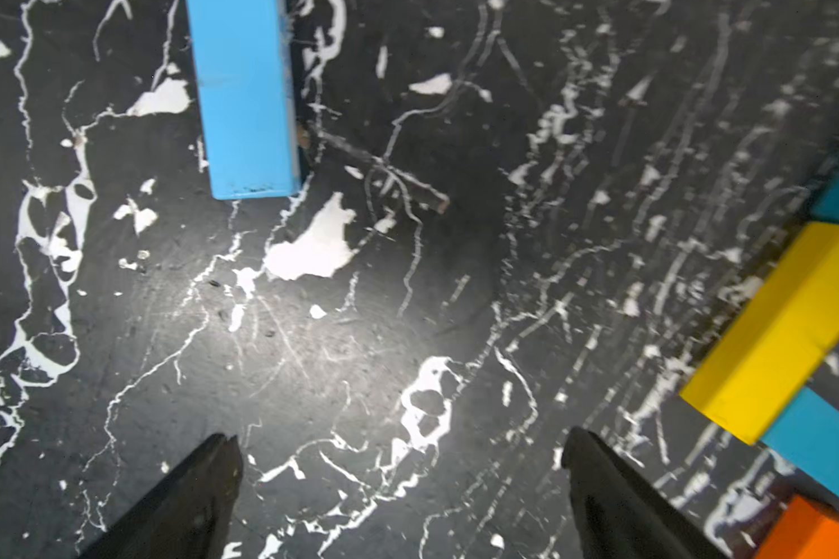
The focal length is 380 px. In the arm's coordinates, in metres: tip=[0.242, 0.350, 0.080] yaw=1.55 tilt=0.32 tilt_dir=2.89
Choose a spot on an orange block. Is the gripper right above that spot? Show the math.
Orange block: at (811, 539)
Spot straight below the gripper: (395, 338)
Offset right in the picture ≈ 0.201 m
Offset up in the picture ≈ -0.095 m
Picture right, in the arm's axes = (cos(yaw), sin(yaw)) = (cos(1.55), sin(1.55)) = (0.021, 1.000)
Picture up, in the arm's axes = (-sin(yaw), cos(yaw)) = (-1.000, 0.021)
Move = offset right * picture right + offset up * picture up = 0.201 * (0.021, 1.000) + (-0.095) * (-1.000, 0.021) = (0.099, 0.199) m
Goal = tip + move = (0.242, 0.350) + (0.099, 0.199) = (0.341, 0.549) m
Distance to move = sqrt(0.099^2 + 0.199^2) = 0.222 m
Lined up (within 0.02 m)? 0.222 >= 0.02, so no
